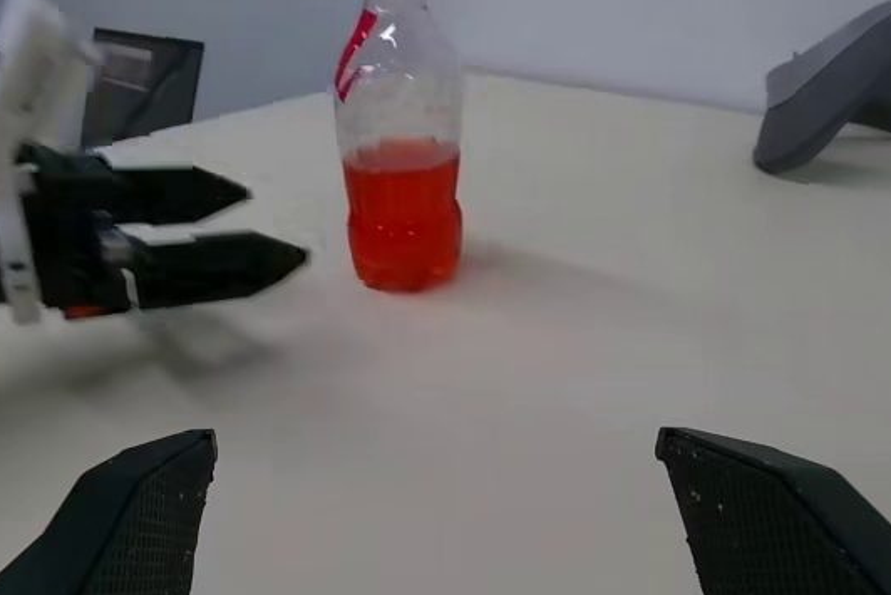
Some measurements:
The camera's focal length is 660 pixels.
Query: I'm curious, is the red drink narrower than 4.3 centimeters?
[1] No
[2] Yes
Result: [1]
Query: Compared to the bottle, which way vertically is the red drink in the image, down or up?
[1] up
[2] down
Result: [2]
